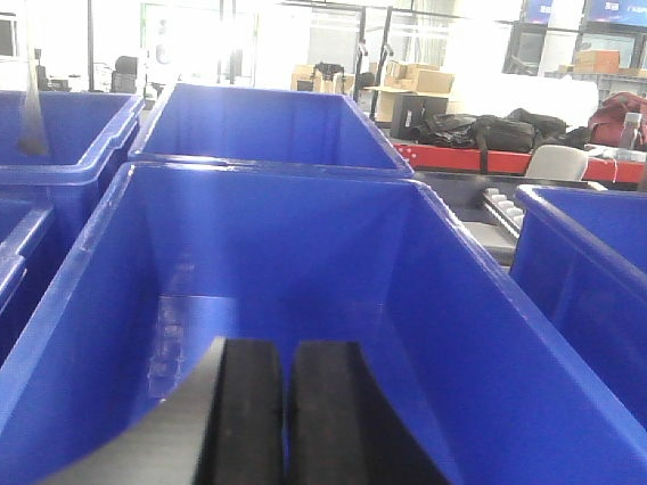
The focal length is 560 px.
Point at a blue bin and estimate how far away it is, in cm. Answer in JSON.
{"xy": [199, 124], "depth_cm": 107.7}
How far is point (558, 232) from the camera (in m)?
0.59
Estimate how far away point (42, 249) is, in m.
0.49
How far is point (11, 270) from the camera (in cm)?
41.5
